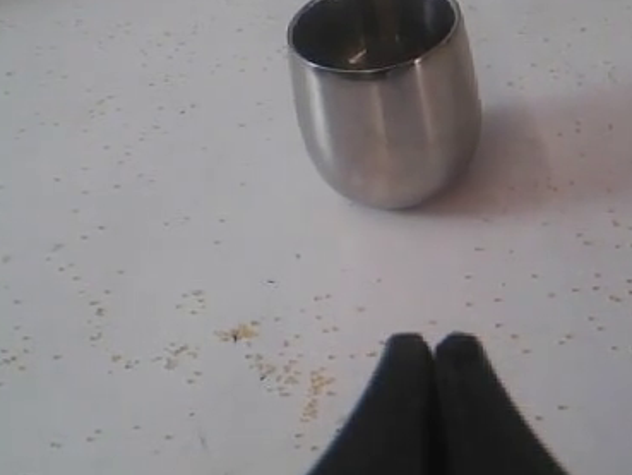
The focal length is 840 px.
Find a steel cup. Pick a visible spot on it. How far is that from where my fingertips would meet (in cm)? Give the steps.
Where the fingertips would meet: pixel (431, 396), depth ≈ 12.0 cm
Steel cup: pixel (384, 90), depth ≈ 30.4 cm
Forward = object depth - fingertip depth = 30.4 - 12.0 = 18.4 cm
Right of the fingertips ≈ -1.5 cm
Down from the fingertips ≈ -6.1 cm
Straight-line distance = sqrt(forward^2 + right^2 + down^2) = sqrt(18.4^2 + (-1.5)^2 + (-6.1)^2) = 19.4 cm
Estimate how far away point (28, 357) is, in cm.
31.8
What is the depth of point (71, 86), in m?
0.45
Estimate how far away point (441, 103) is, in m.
0.32
